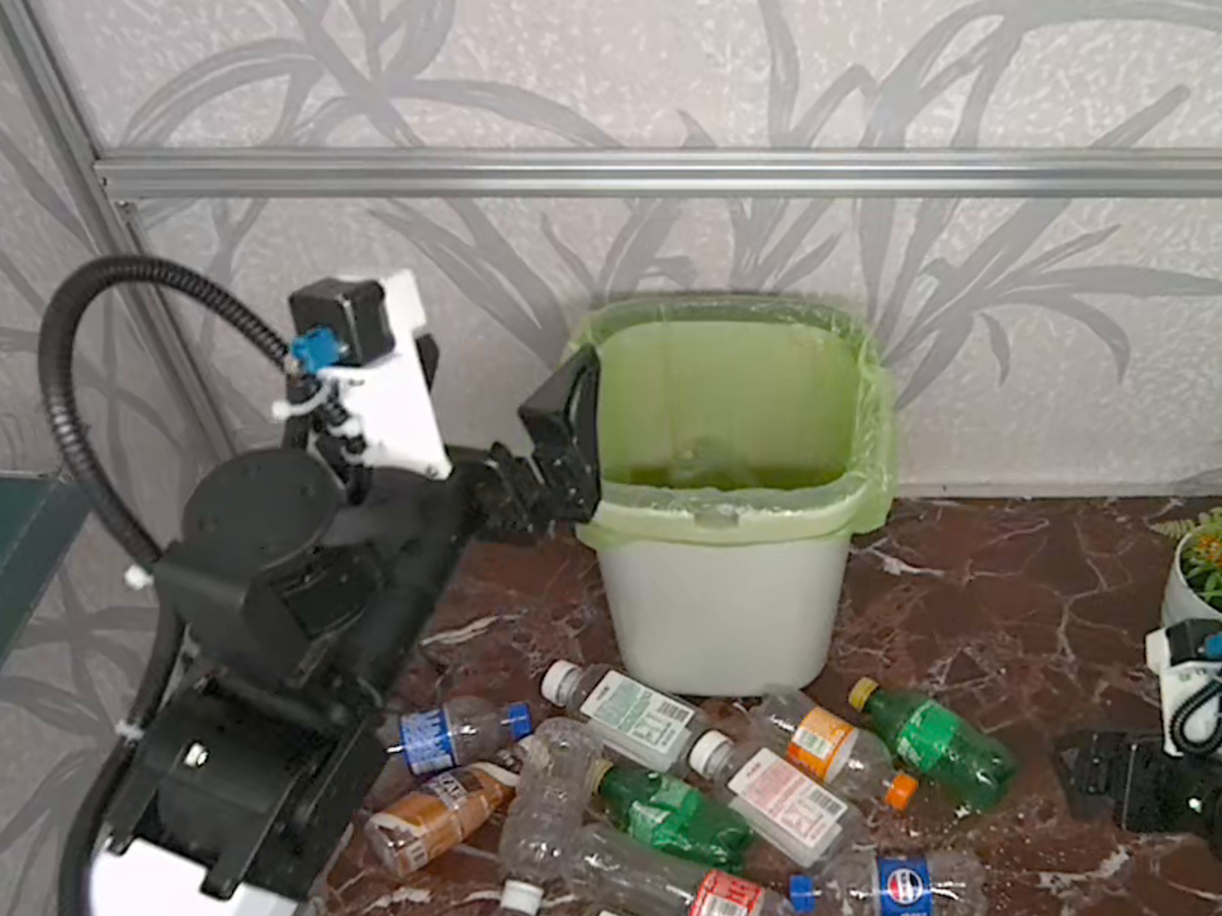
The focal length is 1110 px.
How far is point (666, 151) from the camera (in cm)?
97.4
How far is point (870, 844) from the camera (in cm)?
97.1
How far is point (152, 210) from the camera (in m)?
1.009
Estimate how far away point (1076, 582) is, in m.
1.172
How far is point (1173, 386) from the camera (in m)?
1.185
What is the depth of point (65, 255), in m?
0.965
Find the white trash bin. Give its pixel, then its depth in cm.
(687, 618), 99.3 cm
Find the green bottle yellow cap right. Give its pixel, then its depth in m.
(971, 769), 0.961 m
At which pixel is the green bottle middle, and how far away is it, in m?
(671, 815), 0.947 m
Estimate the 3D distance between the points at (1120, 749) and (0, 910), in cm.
86.5
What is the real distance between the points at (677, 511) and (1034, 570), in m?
0.521
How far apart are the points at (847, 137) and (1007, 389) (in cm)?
34.2
